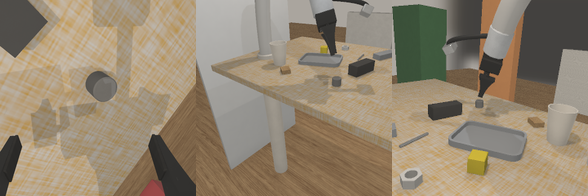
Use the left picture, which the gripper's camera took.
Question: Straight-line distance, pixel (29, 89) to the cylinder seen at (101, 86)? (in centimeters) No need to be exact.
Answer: 8

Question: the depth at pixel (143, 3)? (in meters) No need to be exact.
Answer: 0.22

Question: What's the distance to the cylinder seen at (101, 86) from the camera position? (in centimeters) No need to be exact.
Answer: 21

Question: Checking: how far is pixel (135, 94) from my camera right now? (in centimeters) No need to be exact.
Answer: 27

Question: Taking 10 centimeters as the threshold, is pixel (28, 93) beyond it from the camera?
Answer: Yes.

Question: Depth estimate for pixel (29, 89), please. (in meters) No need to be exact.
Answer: 0.20

